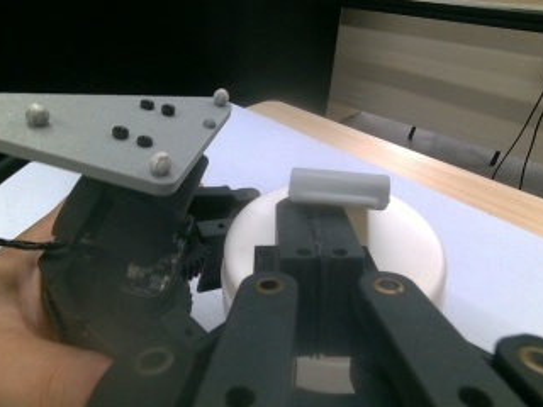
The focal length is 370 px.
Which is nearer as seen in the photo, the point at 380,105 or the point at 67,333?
the point at 67,333

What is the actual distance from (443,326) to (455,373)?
1.0 cm

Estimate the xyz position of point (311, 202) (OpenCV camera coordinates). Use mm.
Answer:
(10, 0, 97)

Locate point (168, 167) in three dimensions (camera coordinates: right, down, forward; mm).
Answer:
(-26, -9, 95)

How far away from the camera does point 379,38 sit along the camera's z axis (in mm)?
1403

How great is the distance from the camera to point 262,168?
39.7 cm

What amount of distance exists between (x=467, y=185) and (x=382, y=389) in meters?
0.403

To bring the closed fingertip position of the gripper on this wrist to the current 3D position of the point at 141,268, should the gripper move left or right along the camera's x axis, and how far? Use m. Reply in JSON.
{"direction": "left", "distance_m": 0.053}

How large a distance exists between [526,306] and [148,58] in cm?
77.1

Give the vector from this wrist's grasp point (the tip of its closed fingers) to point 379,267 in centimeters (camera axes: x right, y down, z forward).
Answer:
(2.6, 1.4, 0.8)

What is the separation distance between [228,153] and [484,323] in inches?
11.79

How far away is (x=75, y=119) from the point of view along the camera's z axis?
105mm

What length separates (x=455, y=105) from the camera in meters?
1.335

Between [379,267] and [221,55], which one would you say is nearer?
[379,267]

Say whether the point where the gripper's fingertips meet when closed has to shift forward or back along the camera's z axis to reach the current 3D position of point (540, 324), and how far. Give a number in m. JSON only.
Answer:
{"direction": "forward", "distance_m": 0.122}

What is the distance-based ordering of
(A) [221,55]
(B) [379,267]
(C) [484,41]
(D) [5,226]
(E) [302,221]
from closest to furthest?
(E) [302,221] < (B) [379,267] < (D) [5,226] < (A) [221,55] < (C) [484,41]

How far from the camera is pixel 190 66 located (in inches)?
33.80

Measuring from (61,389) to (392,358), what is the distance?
97 mm

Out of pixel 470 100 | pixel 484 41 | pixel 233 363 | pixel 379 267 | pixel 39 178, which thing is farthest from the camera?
pixel 470 100

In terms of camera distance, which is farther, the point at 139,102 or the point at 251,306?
the point at 139,102

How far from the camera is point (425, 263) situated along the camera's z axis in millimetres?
121

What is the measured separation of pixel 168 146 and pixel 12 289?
3.48 inches

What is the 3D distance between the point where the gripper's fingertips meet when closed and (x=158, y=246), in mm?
45

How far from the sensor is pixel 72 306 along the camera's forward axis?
11.7 cm

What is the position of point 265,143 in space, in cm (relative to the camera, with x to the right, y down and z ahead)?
(-0.7, -7.3, 44.6)

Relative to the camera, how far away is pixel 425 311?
0.202 ft

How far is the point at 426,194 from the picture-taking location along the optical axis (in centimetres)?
35.5
